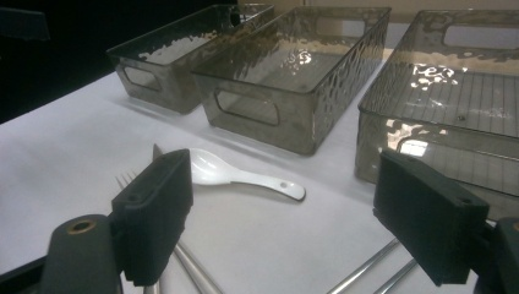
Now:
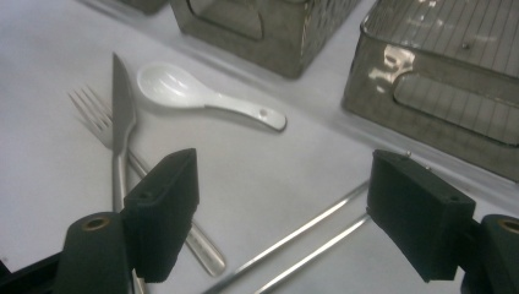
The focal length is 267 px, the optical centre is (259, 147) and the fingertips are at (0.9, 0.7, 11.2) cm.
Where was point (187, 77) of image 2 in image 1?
[216, 159]
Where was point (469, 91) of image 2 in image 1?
[464, 149]
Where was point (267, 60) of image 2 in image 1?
[284, 142]
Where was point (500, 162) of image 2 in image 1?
out of view
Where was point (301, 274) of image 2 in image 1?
out of view
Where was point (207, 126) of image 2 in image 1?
[233, 200]
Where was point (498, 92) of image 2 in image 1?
[490, 148]
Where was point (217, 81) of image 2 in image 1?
[241, 161]
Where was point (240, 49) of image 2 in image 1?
[260, 134]
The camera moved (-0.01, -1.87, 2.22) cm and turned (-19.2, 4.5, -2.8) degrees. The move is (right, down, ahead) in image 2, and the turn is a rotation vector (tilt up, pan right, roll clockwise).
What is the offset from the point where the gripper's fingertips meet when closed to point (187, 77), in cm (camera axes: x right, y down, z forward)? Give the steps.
Same point in image 1: (216, 159)
Lens distortion: small
Without the rotation = (216, 159) rotated by (19.2, -4.5, 2.8) degrees = (193, 64)
Disparity in y = 64 - 77 = -13 px
Pixels from centre = 64 - 147 = -83 px
Depth = (focal length * move down - pixels from centre * move ahead) / disparity = (267 * (-1.87) - (-83) * 2.22) / (-13) = (-499.29 - (-184.26)) / (-13) = -315.03 / (-13) = 24.2 cm
Right of the camera = (x - centre x) * depth / focal length = (187 - 259) * 24.2 / 267 = -6.5 cm
Down from the camera = (y - centre y) * depth / focal length = (77 - 147) * 24.2 / 267 = -6.3 cm
From the fingertips = (right, down, depth) - fingertips = (-6.5, -6.3, 24.2) - (0.9, 0.7, 11.2) = (-7.4, -7.0, 13.0) cm
Between the fingers? no
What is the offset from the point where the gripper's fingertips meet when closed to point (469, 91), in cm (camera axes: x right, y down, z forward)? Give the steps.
Same point in image 1: (464, 149)
Lens distortion: small
Without the rotation = (464, 149) rotated by (19.2, -4.5, 2.8) degrees = (443, 69)
Disparity in x = 443 - 469 = -26 px
Pixels from centre = 443 - 259 = 184 px
Depth = (focal length * move right - pixels from centre * move ahead) / disparity = (267 * (-0.01) - 184 * 2.22) / (-26) = (-2.67 - 408.48) / (-26) = -411.15 / (-26) = 15.8 cm
Right of the camera ~ 12.6 cm
Down from the camera ~ -3.3 cm
From the fingertips = (right, down, depth) - fingertips = (12.6, -3.3, 15.8) - (0.9, 0.7, 11.2) = (11.7, -4.0, 4.6) cm
Between the fingers? no
